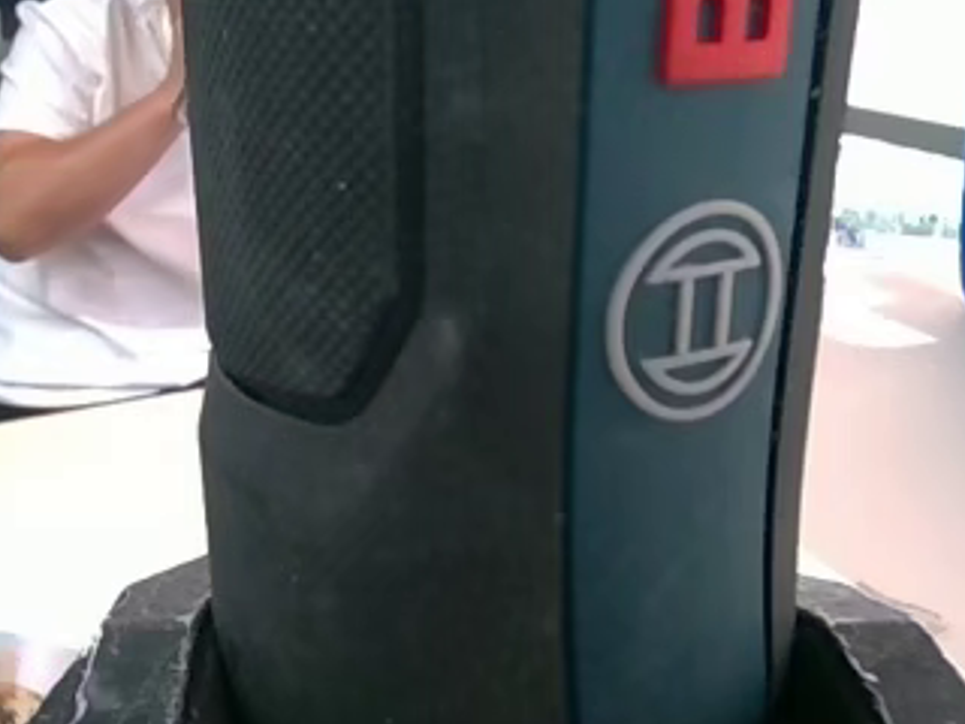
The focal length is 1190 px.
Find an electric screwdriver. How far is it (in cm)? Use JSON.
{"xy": [517, 73], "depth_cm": 5.5}
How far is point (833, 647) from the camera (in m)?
0.072
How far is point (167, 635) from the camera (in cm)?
7.4
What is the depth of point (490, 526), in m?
0.061
